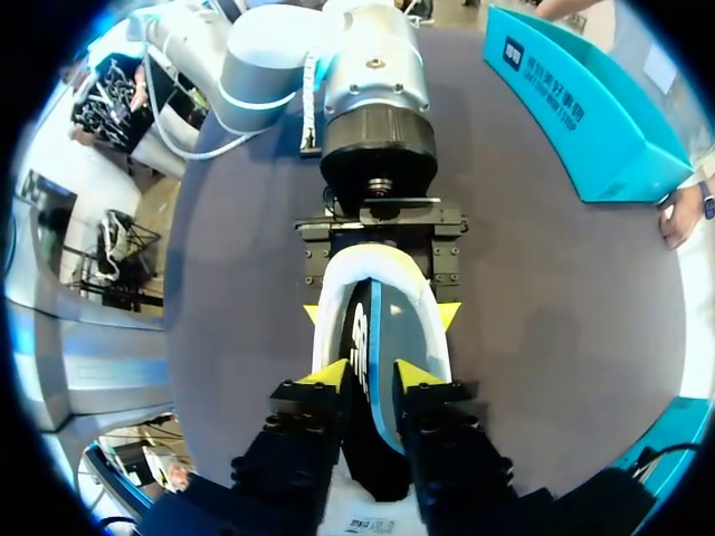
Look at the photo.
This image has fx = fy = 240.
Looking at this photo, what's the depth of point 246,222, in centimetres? Approx. 26.9 cm
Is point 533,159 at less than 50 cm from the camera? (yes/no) Yes
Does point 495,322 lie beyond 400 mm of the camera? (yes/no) No
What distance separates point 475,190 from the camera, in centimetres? Approx. 23.1 cm
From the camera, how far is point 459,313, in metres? Approx. 0.209 m
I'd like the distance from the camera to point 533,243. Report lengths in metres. Approx. 0.208 m
